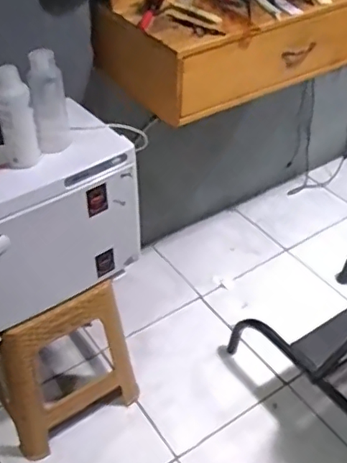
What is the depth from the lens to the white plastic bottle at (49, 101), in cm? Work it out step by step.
Edges: (39, 48), (56, 153)
Actual span across the line of sight ≈ 20.6 cm
Span in pixels = √((56 − 39)² + (153 − 48)²) = 106 px
Focal length ≈ 540 px
Distance = focal length × actual span / span in pixels = 540 × 20.6 / 106 = 104.9 cm
